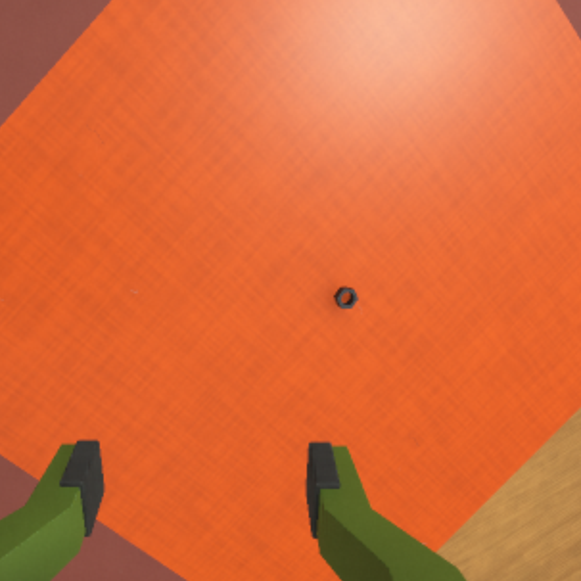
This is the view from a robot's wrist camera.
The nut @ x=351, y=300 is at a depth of 42 cm.
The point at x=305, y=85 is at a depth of 39 cm.
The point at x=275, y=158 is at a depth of 39 cm.
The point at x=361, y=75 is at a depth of 40 cm.
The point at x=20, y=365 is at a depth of 37 cm.
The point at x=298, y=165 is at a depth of 39 cm.
